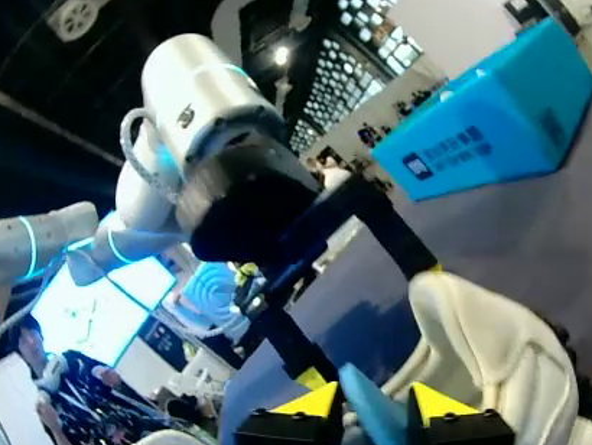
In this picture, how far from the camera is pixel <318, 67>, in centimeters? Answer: 731 centimeters
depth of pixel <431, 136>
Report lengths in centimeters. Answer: 42 centimeters
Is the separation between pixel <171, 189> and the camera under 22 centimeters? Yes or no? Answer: no
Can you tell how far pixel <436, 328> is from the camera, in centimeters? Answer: 10 centimeters
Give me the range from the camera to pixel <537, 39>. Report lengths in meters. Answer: 0.27 meters
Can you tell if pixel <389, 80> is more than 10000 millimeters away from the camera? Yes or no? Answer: no
